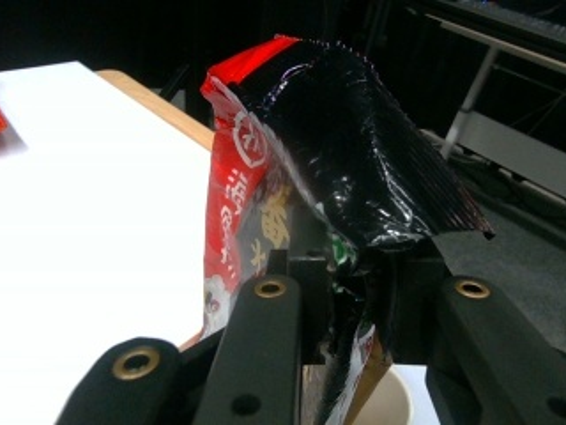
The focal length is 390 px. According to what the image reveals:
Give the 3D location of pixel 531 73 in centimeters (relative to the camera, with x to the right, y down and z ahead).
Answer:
(100.2, -56.1, 147.2)

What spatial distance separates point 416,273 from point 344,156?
0.096ft

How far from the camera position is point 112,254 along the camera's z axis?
0.38 metres

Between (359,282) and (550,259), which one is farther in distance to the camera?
(550,259)

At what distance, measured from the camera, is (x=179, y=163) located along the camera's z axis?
0.51 m

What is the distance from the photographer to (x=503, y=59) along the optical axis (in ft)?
4.96

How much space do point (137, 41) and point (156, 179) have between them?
124.1 cm

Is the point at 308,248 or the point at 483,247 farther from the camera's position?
the point at 483,247

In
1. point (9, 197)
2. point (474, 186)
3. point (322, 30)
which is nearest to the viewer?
point (9, 197)

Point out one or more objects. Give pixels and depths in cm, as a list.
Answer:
- packet (333, 169): 8.4 cm

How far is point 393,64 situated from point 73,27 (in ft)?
4.91

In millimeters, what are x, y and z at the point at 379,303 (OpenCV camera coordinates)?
(21, 20, 82)

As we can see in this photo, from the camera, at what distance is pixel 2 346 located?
298mm

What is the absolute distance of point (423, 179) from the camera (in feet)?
0.26

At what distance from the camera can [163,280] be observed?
1.191 ft

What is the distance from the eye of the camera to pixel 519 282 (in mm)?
1349

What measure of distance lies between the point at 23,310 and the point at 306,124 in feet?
1.07

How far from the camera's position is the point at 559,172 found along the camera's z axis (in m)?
1.35
